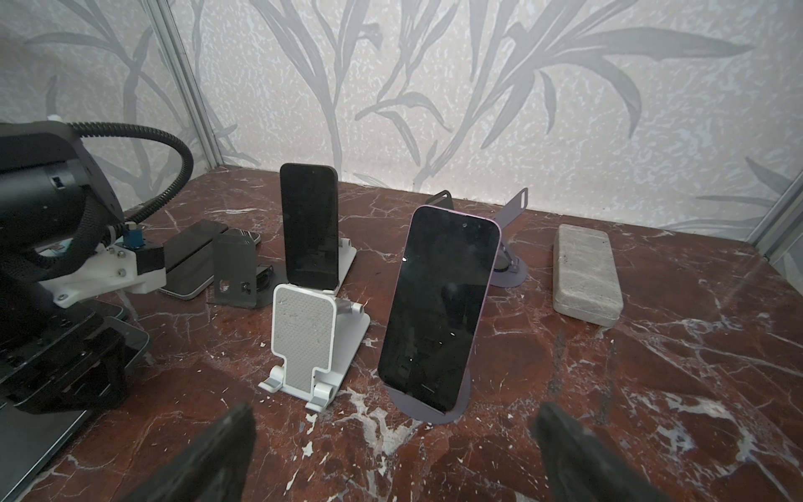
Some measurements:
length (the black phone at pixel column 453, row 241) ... 14.4 centimetres
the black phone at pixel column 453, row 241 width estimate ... 6.9 centimetres
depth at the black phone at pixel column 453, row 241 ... 21.8 centimetres
